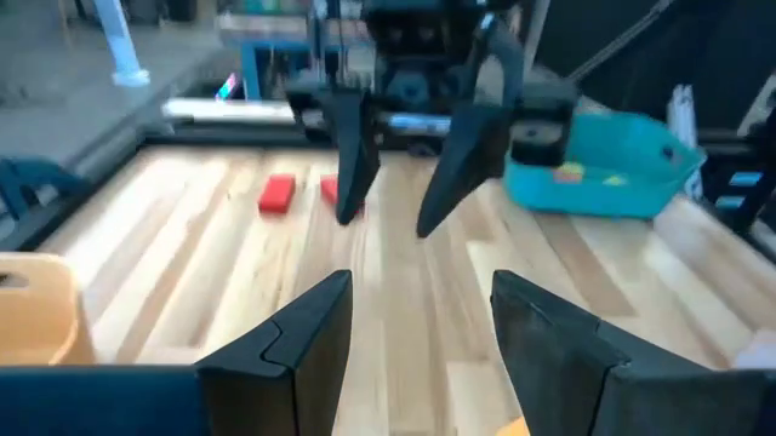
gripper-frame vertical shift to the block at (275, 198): 6.7 centimetres down
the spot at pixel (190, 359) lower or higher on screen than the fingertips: lower
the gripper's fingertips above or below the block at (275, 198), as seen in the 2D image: below
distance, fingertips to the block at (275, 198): 35.0 centimetres
